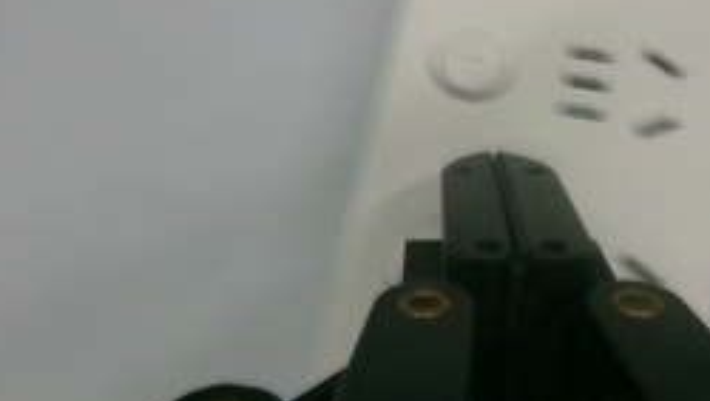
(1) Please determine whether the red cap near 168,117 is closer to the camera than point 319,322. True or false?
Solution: No red cap in view, so I can't say.
